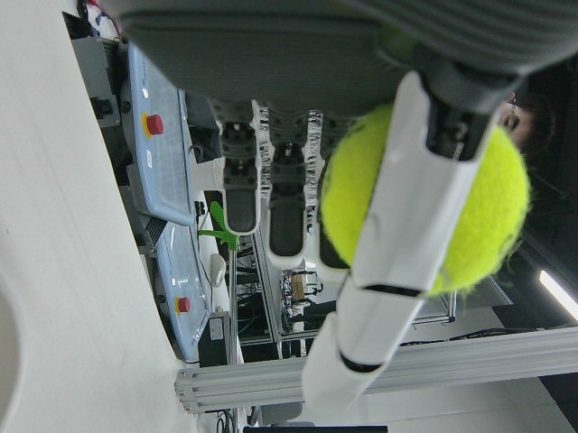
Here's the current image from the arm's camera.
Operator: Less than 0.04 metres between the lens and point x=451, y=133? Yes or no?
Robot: No.
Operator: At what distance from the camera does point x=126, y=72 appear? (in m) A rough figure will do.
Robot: Approx. 0.60 metres.
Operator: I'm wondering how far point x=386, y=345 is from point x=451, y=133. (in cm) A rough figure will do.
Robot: Approx. 5 centimetres.
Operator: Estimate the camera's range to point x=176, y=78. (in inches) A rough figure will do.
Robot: Approx. 3 inches.
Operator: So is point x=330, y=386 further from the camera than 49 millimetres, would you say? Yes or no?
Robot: Yes.
